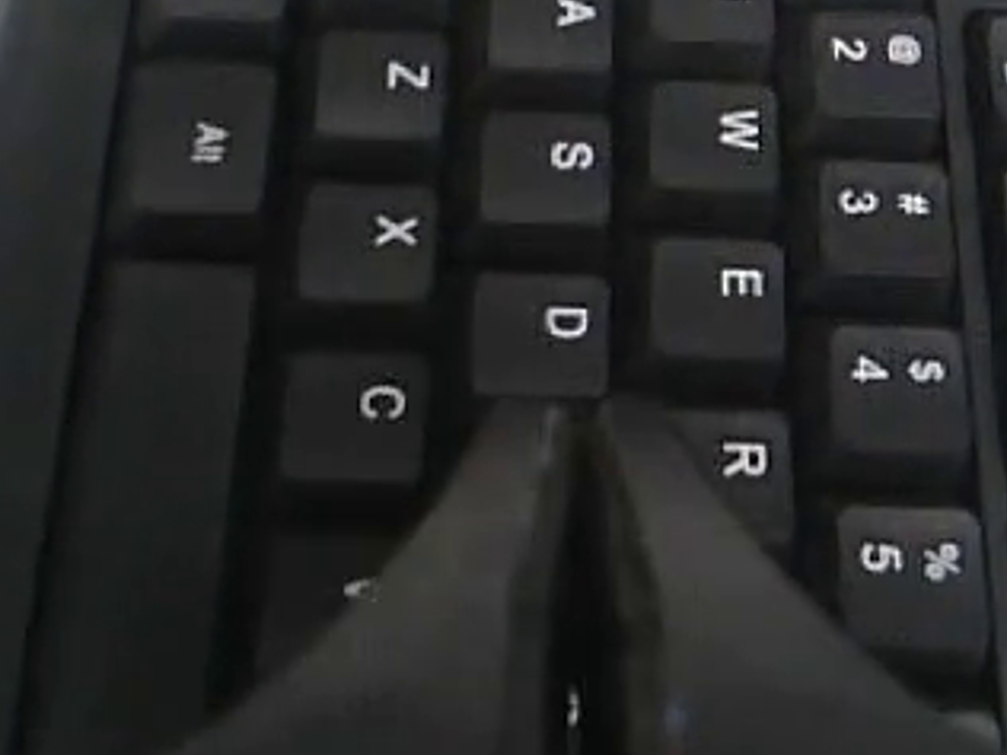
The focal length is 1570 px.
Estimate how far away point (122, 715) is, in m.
0.150
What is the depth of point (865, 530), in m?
0.159
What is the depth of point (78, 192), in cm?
17.4
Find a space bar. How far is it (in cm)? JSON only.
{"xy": [138, 524], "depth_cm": 15.8}
